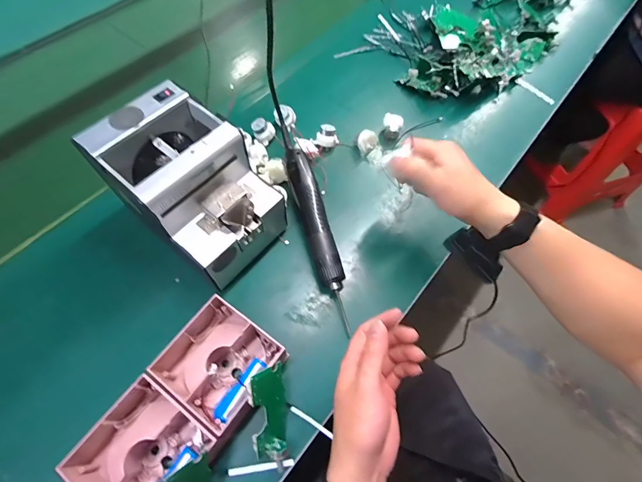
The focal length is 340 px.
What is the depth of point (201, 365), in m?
0.35
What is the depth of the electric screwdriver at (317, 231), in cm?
44.9
